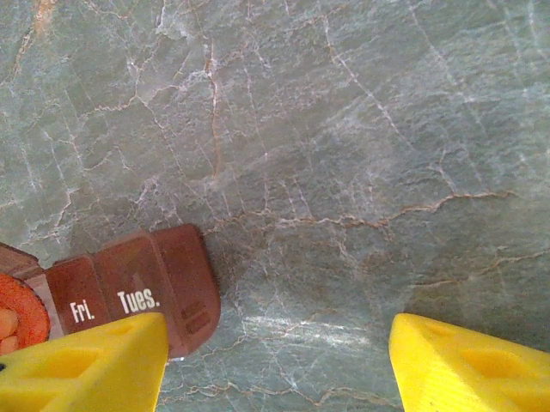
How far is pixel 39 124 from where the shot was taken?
0.475 feet

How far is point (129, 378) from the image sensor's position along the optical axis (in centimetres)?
7.1

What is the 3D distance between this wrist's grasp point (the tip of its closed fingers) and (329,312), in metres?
0.017

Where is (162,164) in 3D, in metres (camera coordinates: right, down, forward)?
(-0.041, -0.014, 0.119)

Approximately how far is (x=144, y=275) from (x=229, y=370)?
1.88 inches

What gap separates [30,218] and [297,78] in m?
0.145

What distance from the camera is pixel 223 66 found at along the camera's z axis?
0.103 metres

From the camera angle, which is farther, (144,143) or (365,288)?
(144,143)

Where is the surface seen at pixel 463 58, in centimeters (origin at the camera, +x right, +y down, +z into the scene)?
(4.3, -3.3, 7.7)

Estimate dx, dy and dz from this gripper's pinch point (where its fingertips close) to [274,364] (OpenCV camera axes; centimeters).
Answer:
(-0.2, 1.9, 1.8)

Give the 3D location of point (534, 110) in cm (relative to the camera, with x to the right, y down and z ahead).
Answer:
(5.6, -2.0, 7.3)

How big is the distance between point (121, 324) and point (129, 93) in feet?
0.266

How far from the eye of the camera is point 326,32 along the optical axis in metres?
0.089

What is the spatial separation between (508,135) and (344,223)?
0.145ft

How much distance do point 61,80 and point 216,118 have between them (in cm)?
7.7

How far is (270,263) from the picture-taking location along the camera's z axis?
10.7 centimetres

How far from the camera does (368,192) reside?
91 millimetres

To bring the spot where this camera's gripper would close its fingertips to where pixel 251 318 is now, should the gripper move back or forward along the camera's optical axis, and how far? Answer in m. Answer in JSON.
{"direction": "forward", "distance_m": 0.020}

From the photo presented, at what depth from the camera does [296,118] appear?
0.315ft

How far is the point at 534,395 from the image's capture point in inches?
2.24

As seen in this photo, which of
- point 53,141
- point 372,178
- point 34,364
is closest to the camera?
point 34,364

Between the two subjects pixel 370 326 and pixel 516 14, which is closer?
pixel 516 14

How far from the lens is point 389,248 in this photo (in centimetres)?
9.0

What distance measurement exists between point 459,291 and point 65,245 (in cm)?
15.6

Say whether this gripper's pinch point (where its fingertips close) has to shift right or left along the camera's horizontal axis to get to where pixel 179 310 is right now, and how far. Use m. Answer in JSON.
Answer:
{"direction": "left", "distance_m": 0.031}

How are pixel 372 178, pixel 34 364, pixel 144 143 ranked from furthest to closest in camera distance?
pixel 144 143
pixel 372 178
pixel 34 364

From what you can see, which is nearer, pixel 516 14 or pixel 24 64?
pixel 516 14
